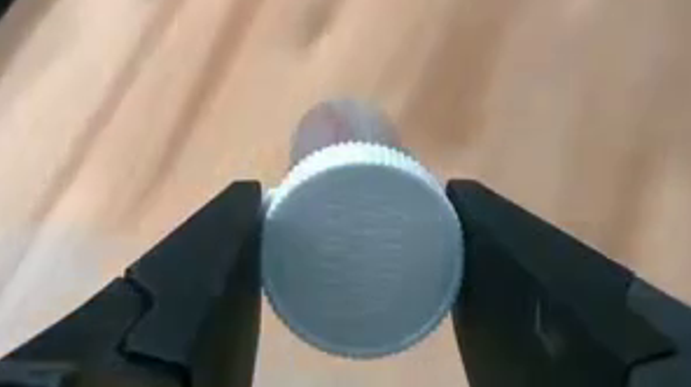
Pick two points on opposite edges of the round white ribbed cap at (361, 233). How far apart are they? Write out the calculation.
Actual span ≈ 2.7 cm
Edge pixels: (361, 143), (361, 355)
Span in pixels = 355 − 143 = 212 px
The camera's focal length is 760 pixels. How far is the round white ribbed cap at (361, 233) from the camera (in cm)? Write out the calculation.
Distance from the camera = focal length × actual span ÷ span in pixels = 760 × 2.7 ÷ 212 = 9.7 cm
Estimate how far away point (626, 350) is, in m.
0.061
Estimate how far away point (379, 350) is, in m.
0.098
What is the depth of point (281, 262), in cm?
9.6
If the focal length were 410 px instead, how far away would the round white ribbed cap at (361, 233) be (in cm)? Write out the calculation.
Distance from the camera = focal length × actual span ÷ span in pixels = 410 × 2.7 ÷ 212 = 5.2 cm
